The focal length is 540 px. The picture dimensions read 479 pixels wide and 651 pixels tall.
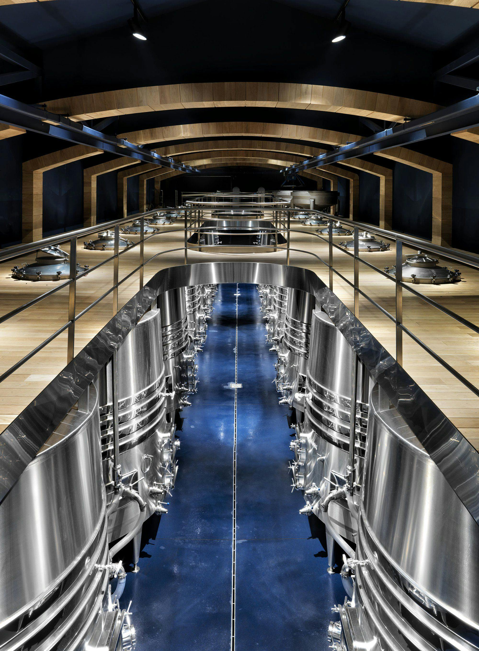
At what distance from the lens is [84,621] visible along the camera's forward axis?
2.68 meters

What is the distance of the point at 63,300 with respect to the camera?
4961 mm

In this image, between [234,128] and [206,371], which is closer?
[206,371]

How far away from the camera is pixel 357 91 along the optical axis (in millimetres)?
7855

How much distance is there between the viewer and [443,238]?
1084cm

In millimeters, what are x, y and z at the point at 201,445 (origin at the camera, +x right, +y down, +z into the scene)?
(-520, 1645, 7328)

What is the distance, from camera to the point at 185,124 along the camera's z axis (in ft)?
37.9

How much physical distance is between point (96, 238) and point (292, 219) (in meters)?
7.12

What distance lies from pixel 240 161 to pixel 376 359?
21.9 meters

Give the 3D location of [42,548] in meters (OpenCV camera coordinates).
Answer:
(-0.84, 0.95, 2.28)

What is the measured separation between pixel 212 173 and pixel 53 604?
93.5 ft

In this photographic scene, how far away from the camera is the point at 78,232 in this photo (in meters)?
2.85

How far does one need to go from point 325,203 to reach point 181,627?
577 inches

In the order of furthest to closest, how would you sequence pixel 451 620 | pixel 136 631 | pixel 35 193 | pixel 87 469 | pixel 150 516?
pixel 35 193 → pixel 150 516 → pixel 136 631 → pixel 87 469 → pixel 451 620

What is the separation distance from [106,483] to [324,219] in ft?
42.5

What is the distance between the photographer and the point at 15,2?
191 inches

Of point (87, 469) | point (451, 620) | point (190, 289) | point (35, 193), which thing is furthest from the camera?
point (35, 193)

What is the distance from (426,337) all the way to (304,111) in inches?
354

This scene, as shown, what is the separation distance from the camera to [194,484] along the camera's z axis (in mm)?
6359

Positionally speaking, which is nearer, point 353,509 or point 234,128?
point 353,509

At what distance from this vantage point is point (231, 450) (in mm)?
7215

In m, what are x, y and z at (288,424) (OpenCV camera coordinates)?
(0.74, 1.49, 8.00)

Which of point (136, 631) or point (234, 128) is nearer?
point (136, 631)
